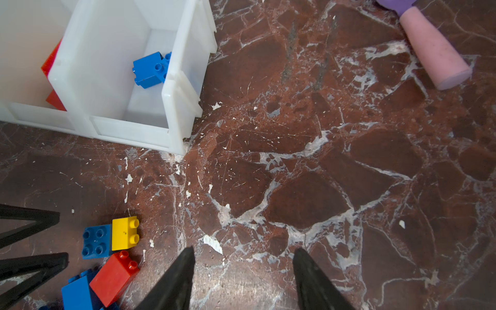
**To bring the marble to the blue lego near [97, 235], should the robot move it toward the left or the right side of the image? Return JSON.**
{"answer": "left"}

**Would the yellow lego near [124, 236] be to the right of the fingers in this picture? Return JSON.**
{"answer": false}

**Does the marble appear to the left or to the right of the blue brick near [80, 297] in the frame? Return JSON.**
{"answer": "right"}

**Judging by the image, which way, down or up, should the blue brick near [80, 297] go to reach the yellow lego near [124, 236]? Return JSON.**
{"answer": "up"}

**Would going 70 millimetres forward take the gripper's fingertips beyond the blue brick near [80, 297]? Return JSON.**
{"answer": true}

